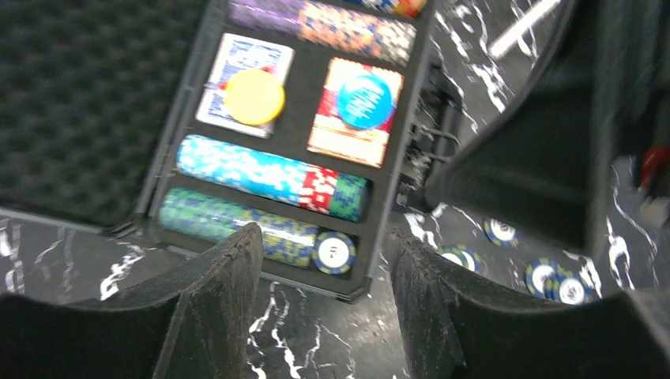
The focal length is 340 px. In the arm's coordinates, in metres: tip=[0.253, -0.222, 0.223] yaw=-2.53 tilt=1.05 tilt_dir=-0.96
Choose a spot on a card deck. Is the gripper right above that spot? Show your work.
Card deck: at (245, 53)
Spot straight below the gripper: (326, 243)
Offset right in the picture ≈ -0.077 m
Offset up in the picture ≈ 0.176 m
Picture right, in the arm's axes = (cos(yaw), sin(yaw)) = (cos(-2.53), sin(-2.53)) = (-0.819, -0.574)
Picture up, in the arm's axes = (-sin(yaw), cos(yaw)) = (0.574, -0.819)
Move = offset right × picture right + offset up × picture up = -0.077 × (-0.819, -0.574) + 0.176 × (0.574, -0.819) = (0.164, -0.100) m
Goal = tip + move = (0.253, -0.222) + (0.164, -0.100) = (0.417, -0.322) m
Length of the move = √(0.164² + (-0.100)²) = 0.192 m
Lined up (within 0.02 m)? 0.192 ≥ 0.02, so no
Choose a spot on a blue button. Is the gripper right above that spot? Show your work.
Blue button: at (366, 106)
Spot straight below the gripper: (326, 243)
Offset right in the picture ≈ 0.035 m
Offset up in the picture ≈ 0.114 m
Picture right, in the arm's axes = (cos(yaw), sin(yaw)) = (cos(-2.53), sin(-2.53)) = (-0.819, -0.574)
Picture up, in the arm's axes = (-sin(yaw), cos(yaw)) = (0.574, -0.819)
Move = offset right × picture right + offset up × picture up = 0.035 × (-0.819, -0.574) + 0.114 × (0.574, -0.819) = (0.037, -0.113) m
Goal = tip + move = (0.253, -0.222) + (0.037, -0.113) = (0.290, -0.335) m
Length of the move = √(0.037² + (-0.113)²) = 0.119 m
Lined up (within 0.02 m)? 0.119 ≥ 0.02, so no
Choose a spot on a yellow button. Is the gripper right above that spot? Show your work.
Yellow button: at (254, 90)
Spot straight below the gripper: (326, 243)
Offset right in the picture ≈ -0.062 m
Offset up in the picture ≈ 0.130 m
Picture right, in the arm's axes = (cos(yaw), sin(yaw)) = (cos(-2.53), sin(-2.53)) = (-0.819, -0.574)
Picture up, in the arm's axes = (-sin(yaw), cos(yaw)) = (0.574, -0.819)
Move = offset right × picture right + offset up × picture up = -0.062 × (-0.819, -0.574) + 0.130 × (0.574, -0.819) = (0.125, -0.071) m
Goal = tip + move = (0.253, -0.222) + (0.125, -0.071) = (0.378, -0.293) m
Length of the move = √(0.125² + (-0.071)²) = 0.144 m
Lined up (within 0.02 m)? 0.144 ≥ 0.02, so no
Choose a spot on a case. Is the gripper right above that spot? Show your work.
Case: at (101, 57)
Spot straight below the gripper: (326, 243)
Offset right in the picture ≈ -0.199 m
Offset up in the picture ≈ 0.162 m
Picture right, in the arm's axes = (cos(yaw), sin(yaw)) = (cos(-2.53), sin(-2.53)) = (-0.819, -0.574)
Picture up, in the arm's axes = (-sin(yaw), cos(yaw)) = (0.574, -0.819)
Move = offset right × picture right + offset up × picture up = -0.199 × (-0.819, -0.574) + 0.162 × (0.574, -0.819) = (0.256, -0.018) m
Goal = tip + move = (0.253, -0.222) + (0.256, -0.018) = (0.509, -0.240) m
Length of the move = √(0.256² + (-0.018)²) = 0.257 m
Lined up (within 0.02 m)? 0.257 ≥ 0.02, so no
